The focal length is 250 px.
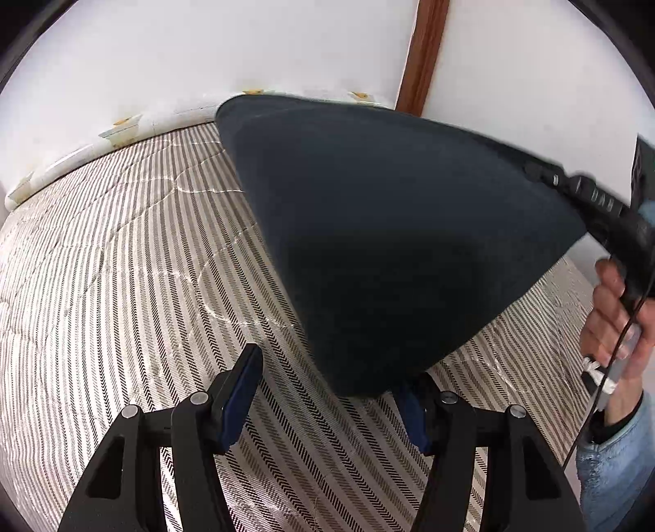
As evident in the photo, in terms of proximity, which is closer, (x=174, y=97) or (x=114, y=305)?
(x=114, y=305)

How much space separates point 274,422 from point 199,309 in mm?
78

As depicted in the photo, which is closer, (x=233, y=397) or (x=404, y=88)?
(x=233, y=397)

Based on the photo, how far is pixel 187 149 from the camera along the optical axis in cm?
26.8

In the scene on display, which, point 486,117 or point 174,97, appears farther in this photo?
point 486,117

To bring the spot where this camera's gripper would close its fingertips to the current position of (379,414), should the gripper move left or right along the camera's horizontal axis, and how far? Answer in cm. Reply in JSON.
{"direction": "right", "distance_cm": 2.9}

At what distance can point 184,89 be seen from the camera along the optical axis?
294 millimetres

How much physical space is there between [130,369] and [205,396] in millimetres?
78

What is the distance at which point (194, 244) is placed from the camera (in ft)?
0.552

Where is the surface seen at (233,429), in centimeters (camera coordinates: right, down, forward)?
(-2.9, 4.8, 6.9)

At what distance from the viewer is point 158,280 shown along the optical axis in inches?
5.68

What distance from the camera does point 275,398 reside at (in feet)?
0.374

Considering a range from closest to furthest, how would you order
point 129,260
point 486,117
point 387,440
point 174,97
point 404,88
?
point 387,440, point 129,260, point 174,97, point 486,117, point 404,88

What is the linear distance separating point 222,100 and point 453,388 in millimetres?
490

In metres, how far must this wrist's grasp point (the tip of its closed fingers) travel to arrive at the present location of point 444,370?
0.076

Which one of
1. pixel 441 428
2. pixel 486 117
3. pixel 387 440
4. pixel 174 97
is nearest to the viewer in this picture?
pixel 441 428

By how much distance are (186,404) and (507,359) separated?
0.196m

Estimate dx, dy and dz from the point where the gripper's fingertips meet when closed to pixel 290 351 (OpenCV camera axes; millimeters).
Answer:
(-17, 2, 0)

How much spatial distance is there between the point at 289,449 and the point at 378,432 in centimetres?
4.5

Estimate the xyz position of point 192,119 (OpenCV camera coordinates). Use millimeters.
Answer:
(-215, -271, 313)

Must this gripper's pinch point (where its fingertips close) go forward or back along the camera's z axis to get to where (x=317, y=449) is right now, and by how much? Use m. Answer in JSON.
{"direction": "back", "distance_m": 0.029}

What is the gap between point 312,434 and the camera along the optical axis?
0.106 m

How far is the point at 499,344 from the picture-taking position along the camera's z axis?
149 mm

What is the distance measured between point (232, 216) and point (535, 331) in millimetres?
281

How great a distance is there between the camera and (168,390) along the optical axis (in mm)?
105

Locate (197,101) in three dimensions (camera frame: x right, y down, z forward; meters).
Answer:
(-0.214, -0.309, 0.308)

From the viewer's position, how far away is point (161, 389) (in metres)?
0.104
